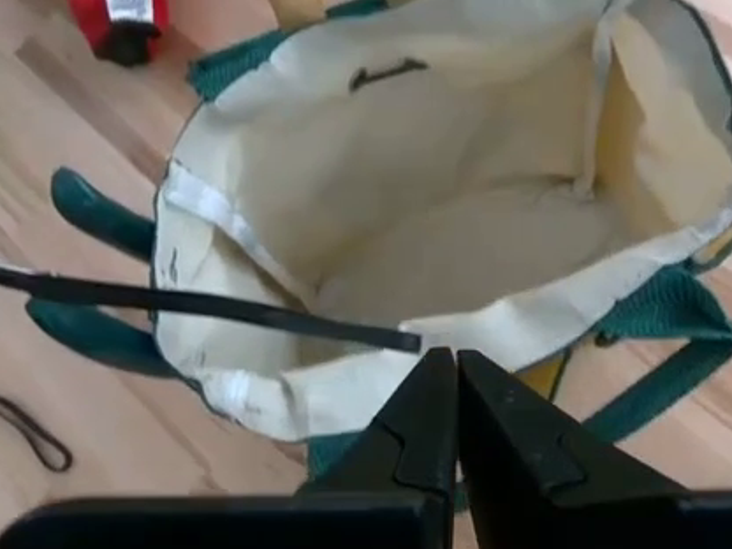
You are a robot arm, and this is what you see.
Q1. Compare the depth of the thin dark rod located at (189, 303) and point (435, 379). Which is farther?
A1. thin dark rod located at (189, 303)

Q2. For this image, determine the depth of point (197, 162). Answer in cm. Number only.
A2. 19.5

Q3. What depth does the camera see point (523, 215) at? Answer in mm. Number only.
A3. 307

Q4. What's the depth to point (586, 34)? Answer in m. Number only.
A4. 0.201

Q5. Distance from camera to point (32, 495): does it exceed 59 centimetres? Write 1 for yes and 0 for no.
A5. 0

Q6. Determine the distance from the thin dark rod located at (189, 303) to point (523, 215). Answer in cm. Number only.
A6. 19.6

